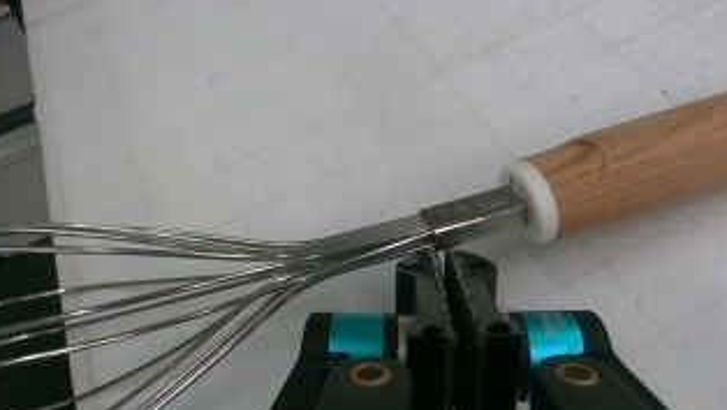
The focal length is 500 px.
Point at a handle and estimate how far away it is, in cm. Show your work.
Pixel: (672, 154)
Edges: (687, 105), (713, 189)
Span in pixels = sqrt((713 - 687)^2 + (189 - 105)^2) = 88 px
Physical span: about 2.0 cm
Depth = focal length * physical span / span in pixels = 500 * 2.0 / 88 = 11.4 cm
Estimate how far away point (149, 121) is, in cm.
16.1
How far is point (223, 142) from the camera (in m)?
0.152
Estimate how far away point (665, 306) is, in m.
0.108
